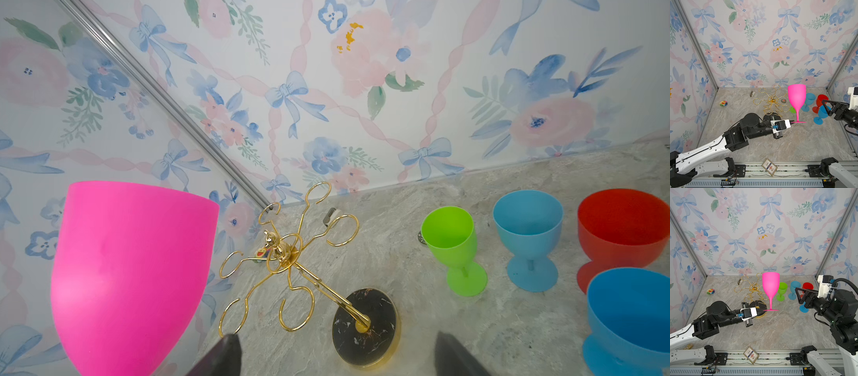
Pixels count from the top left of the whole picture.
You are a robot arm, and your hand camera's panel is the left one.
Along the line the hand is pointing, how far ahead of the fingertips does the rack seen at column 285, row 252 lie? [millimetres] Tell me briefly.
Roughly 250 millimeters ahead of the tips.

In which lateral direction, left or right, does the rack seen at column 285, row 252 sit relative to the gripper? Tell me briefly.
Going by the photo, left.

